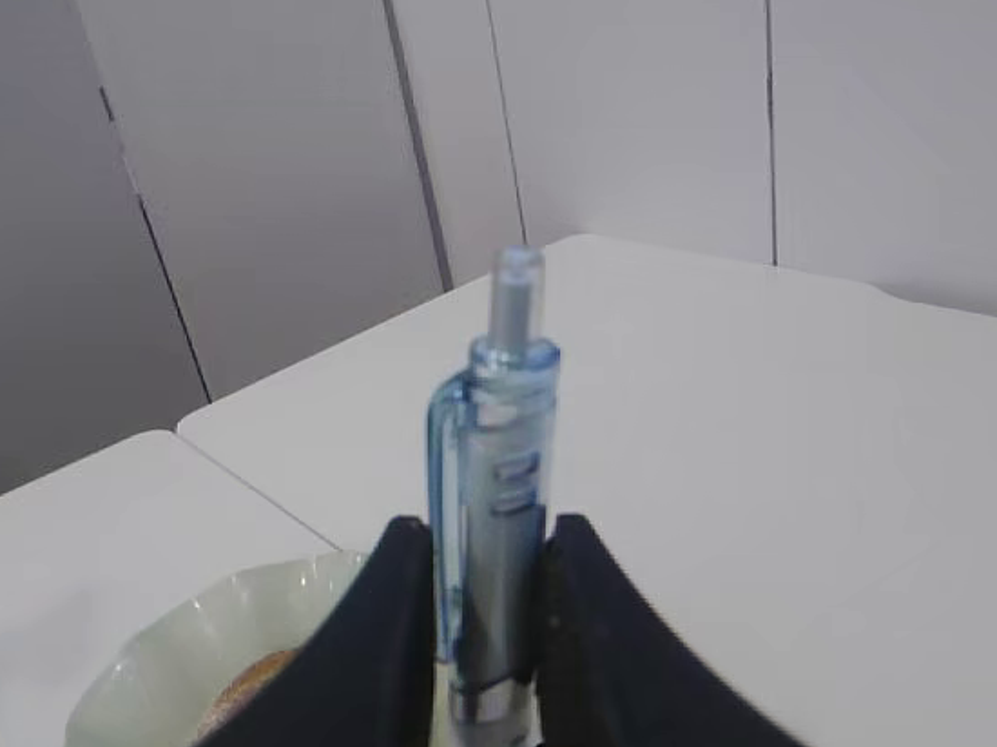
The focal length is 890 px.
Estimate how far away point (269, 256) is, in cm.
133.3
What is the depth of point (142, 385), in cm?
130.6
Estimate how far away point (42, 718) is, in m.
0.544
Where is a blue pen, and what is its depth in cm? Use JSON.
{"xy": [490, 417], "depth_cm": 10.2}
